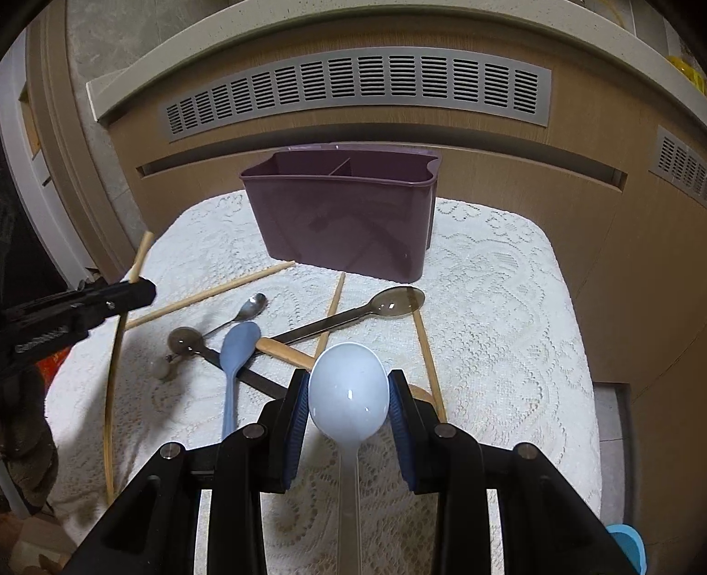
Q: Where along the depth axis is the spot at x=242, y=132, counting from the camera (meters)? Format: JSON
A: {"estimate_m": 0.360}
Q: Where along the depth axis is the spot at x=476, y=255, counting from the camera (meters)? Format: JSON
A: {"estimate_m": 0.291}
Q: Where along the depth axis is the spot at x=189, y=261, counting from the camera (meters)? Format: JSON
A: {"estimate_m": 0.334}
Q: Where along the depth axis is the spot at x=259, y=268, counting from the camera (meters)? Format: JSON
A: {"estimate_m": 0.303}
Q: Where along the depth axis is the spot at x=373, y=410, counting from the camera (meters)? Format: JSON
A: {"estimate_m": 0.111}
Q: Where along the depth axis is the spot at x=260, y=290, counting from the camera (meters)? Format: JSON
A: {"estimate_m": 0.279}
